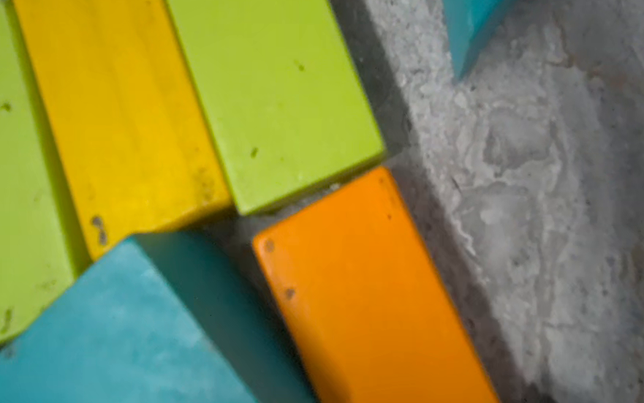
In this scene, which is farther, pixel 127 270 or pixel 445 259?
pixel 445 259

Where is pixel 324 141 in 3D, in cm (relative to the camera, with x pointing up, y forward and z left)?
(1.0, 8.9, -0.1)

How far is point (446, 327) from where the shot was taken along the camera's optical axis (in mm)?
83

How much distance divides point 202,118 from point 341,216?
0.101ft

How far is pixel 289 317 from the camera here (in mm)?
89

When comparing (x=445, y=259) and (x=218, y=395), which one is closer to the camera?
(x=218, y=395)

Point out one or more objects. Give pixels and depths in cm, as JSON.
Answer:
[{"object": "orange block", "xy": [381, 351], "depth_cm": 8.7}]

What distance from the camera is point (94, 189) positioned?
96mm

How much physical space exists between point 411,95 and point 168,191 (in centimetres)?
4.9

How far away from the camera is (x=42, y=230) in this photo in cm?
9.7

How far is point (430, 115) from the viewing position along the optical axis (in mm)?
98

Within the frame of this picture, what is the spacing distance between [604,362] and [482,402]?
0.029 m

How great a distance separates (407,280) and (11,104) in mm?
78

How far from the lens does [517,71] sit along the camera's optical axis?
0.309ft

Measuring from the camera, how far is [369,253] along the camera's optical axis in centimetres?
8.7

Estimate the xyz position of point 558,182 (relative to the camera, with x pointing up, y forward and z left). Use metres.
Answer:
(0.004, 0.093, -0.048)

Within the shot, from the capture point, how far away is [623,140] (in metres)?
0.090
